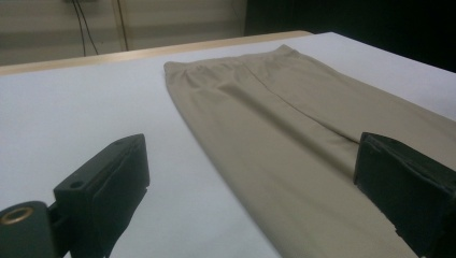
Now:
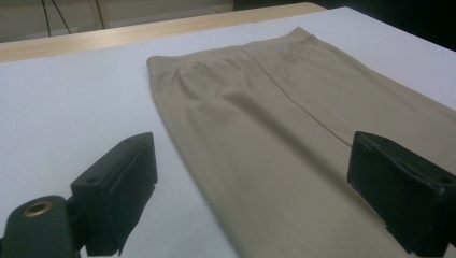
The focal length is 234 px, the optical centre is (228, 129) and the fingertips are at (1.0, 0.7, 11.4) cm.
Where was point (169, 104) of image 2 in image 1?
[178, 91]
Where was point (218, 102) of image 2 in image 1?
[214, 90]
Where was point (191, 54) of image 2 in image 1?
[197, 61]
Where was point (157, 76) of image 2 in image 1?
[170, 74]
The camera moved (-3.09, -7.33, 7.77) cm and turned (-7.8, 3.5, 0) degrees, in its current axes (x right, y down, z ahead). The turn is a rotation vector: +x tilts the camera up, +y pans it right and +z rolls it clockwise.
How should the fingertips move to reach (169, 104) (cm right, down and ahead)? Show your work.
Match in image 1: (178, 91)
Lens distortion: small
Corrected for the turn = (178, 91) rotated by (7.8, -3.5, 0) degrees = (161, 56)
Parallax in y = 56 - 104 = -48 px
Pixels from centre = 56 - 129 = -73 px
Depth = (focal length · move down - pixels from centre · move ahead) / parallax = (234 · (-7.33) - (-73) · 7.77) / (-48) = (-1715.22 - (-567.21)) / (-48) = -1148.01 / (-48) = 23.9 cm
Right of the camera = (x - centre x) · depth / focal length = (169 - 228) · 23.9 / 234 = -6.0 cm
Down from the camera = (y - centre y) · depth / focal length = (104 - 129) · 23.9 / 234 = -2.6 cm
From the fingertips = (right, down, depth) - fingertips = (-6.0, -2.6, 23.9) - (1.0, 0.7, 11.4) = (-7.0, -3.3, 12.5) cm
Between the fingers? no
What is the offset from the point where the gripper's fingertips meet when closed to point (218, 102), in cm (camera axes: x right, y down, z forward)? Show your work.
Match in image 1: (214, 90)
Lens distortion: small
Corrected for the turn = (214, 90) rotated by (7.8, -3.5, 0) degrees = (199, 56)
Parallax in y = 56 - 102 = -46 px
Pixels from centre = 56 - 129 = -73 px
Depth = (focal length · move down - pixels from centre · move ahead) / parallax = (234 · (-7.33) - (-73) · 7.77) / (-46) = (-1715.22 - (-567.21)) / (-46) = -1148.01 / (-46) = 25.0 cm
Right of the camera = (x - centre x) · depth / focal length = (218 - 228) · 25.0 / 234 = -1.1 cm
Down from the camera = (y - centre y) · depth / focal length = (102 - 129) · 25.0 / 234 = -2.9 cm
From the fingertips = (right, down, depth) - fingertips = (-1.1, -2.9, 25.0) - (1.0, 0.7, 11.4) = (-2.1, -3.6, 13.6) cm
Between the fingers? no
